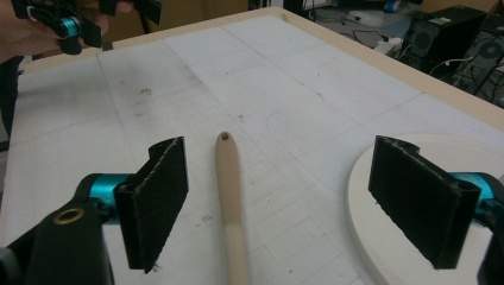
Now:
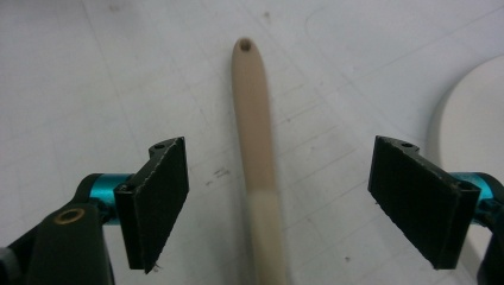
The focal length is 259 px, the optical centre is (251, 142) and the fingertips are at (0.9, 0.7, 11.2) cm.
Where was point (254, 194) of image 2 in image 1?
[227, 226]
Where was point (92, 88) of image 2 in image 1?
[119, 166]
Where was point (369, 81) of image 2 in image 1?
[307, 156]
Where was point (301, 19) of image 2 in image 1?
[263, 118]
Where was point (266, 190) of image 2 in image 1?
[235, 223]
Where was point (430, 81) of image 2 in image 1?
[348, 154]
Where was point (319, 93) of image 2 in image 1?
[274, 165]
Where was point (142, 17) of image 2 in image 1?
[156, 120]
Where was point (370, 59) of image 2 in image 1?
[308, 143]
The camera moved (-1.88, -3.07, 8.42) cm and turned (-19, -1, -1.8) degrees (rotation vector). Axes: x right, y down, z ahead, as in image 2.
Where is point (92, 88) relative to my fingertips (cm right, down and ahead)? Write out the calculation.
Match in image 1: (119, 166)
Lens distortion: small
Without the rotation = (119, 166) rotated by (19, 1, 1.8) degrees = (122, 75)
Shift in x = 122 - 92 = 30 px
Pixels from centre = 122 - 251 = -129 px
Depth = (focal length * move right - pixels from centre * move ahead) / shift = (259 * (-1.88) - (-129) * 8.42) / 30 = (-486.92 - (-1086.18)) / 30 = 599.26 / 30 = 20.0 cm
Right of the camera ≈ -12.4 cm
Down from the camera ≈ -4.2 cm
From the fingertips = (right, down, depth) - fingertips = (-12.4, -4.2, 20.0) - (0.9, 0.7, 11.2) = (-13.3, -4.9, 8.8) cm
Would closing now pinch that exact spot? no
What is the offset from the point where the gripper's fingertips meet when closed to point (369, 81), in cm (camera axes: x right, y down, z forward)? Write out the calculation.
Match in image 1: (307, 156)
Lens distortion: small
Without the rotation = (307, 156) rotated by (19, 1, 1.8) degrees = (315, 70)
Shift in x = 315 - 369 = -54 px
Pixels from centre = 315 - 251 = 64 px
Depth = (focal length * move right - pixels from centre * move ahead) / shift = (259 * (-1.88) - 64 * 8.42) / (-54) = (-486.92 - 538.88) / (-54) = -1025.8 / (-54) = 19.0 cm
Right of the camera = (x - centre x) * depth / focal length = (369 - 251) * 19.0 / 259 = 8.7 cm
Down from the camera = (y - centre y) * depth / focal length = (81 - 142) * 19.0 / 259 = -4.5 cm
From the fingertips = (right, down, depth) - fingertips = (8.7, -4.5, 19.0) - (0.9, 0.7, 11.2) = (7.8, -5.2, 7.8) cm
Would closing now pinch that exact spot? no
